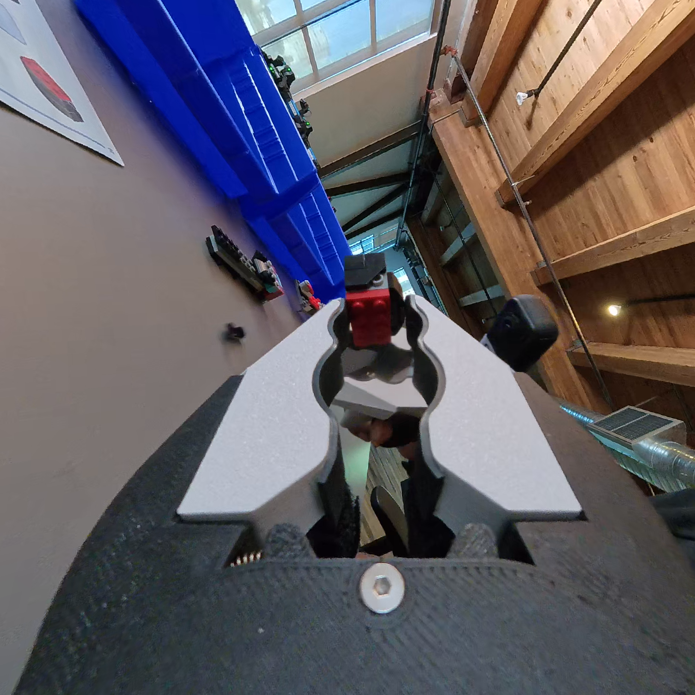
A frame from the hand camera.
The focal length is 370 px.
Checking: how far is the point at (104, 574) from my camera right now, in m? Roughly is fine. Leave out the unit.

0.06

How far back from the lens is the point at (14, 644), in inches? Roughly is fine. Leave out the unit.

3

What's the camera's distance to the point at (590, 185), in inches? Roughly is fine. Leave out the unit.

137

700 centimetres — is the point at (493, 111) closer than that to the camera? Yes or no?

yes

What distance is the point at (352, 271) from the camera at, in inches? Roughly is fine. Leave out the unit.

5

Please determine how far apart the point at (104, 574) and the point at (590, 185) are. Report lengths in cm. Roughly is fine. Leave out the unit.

456

